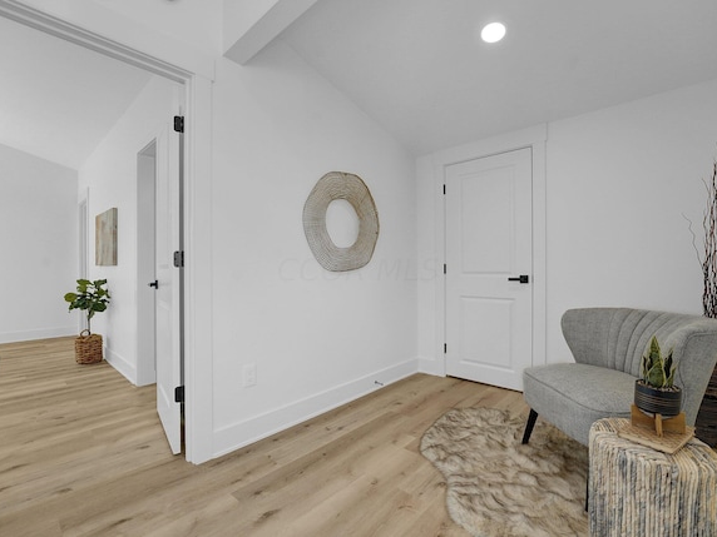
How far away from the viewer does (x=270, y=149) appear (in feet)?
7.15

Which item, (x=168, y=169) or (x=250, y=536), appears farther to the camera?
(x=168, y=169)

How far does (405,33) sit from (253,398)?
2350mm

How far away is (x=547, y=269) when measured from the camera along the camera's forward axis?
2710 millimetres

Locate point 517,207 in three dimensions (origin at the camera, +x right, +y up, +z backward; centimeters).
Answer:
(123, 48, -285)

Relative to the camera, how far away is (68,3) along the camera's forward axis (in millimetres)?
1423

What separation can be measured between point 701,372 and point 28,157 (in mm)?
7342

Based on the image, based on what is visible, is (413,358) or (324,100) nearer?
(324,100)

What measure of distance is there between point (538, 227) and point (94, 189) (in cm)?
493

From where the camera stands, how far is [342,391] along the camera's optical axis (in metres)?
2.62

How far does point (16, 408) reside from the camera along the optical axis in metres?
2.55

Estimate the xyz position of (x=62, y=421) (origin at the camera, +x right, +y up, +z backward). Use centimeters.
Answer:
(-191, -99, -235)

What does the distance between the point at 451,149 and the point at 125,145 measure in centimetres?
298

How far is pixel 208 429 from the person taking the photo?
6.12 feet

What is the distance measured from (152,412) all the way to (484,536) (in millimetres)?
2219

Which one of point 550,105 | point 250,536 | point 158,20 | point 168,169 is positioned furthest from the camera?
point 550,105

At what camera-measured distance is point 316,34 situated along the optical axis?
2268 millimetres

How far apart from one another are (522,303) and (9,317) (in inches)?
255

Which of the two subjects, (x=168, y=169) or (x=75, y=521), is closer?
(x=75, y=521)

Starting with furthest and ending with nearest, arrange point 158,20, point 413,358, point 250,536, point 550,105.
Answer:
point 413,358
point 550,105
point 158,20
point 250,536

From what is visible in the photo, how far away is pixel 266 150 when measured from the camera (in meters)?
2.16

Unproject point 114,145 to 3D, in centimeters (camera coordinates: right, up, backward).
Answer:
(-248, 125, -371)

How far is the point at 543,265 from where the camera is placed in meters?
2.71
